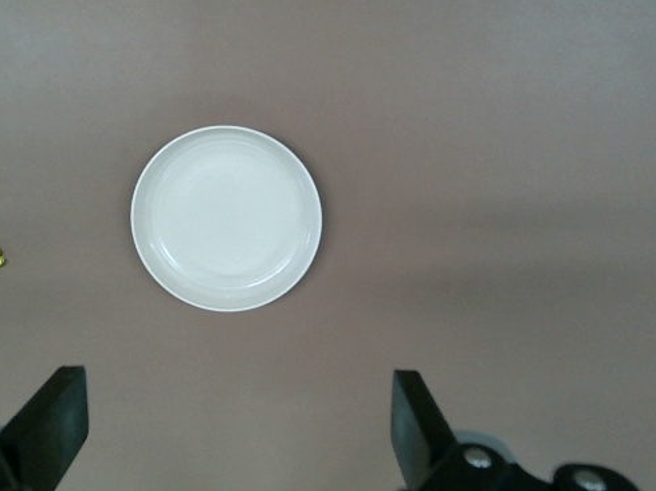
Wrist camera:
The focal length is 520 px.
The beige plate at 228,217 closer than 18 cm to the fingertips?
Answer:
No
